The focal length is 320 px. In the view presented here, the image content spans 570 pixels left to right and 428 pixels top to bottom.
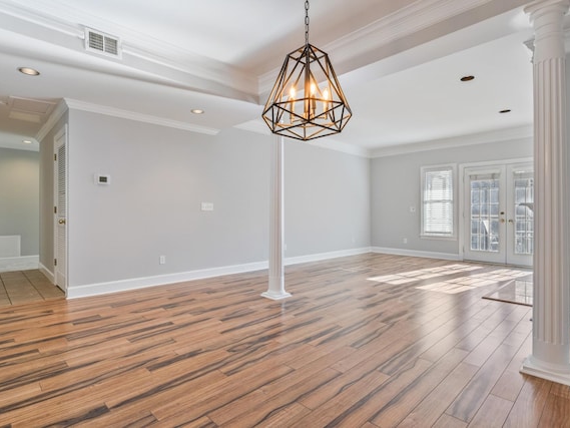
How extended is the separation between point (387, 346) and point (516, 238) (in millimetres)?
5818

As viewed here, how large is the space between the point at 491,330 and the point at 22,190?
898 cm

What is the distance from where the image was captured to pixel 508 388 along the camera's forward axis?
219 centimetres

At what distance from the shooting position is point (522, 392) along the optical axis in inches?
84.7

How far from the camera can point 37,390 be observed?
203 cm

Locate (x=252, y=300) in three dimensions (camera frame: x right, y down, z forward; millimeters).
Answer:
(-424, 1128, 4223)

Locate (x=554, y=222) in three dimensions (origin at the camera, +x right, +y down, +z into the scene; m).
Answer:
(1.84, 0.06, 2.31)

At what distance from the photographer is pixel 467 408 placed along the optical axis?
1.96 meters

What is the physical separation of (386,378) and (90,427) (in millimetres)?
1836

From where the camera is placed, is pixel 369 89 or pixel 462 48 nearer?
pixel 462 48

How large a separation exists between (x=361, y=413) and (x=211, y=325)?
1822 millimetres

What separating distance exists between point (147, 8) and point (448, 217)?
24.8ft

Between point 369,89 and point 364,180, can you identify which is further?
point 364,180

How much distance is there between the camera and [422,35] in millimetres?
2821

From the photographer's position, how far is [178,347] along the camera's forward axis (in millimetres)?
2730

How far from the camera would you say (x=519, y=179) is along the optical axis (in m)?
7.02

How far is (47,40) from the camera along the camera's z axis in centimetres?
268

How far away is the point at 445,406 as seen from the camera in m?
1.97

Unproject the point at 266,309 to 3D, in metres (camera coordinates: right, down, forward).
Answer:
(-0.22, 1.13, 3.83)

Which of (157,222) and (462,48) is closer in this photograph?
(462,48)

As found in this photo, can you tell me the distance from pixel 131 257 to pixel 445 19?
15.4 feet

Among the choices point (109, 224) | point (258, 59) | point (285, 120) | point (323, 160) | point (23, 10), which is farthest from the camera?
point (323, 160)

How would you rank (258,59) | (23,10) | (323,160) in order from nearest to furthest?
1. (23,10)
2. (258,59)
3. (323,160)
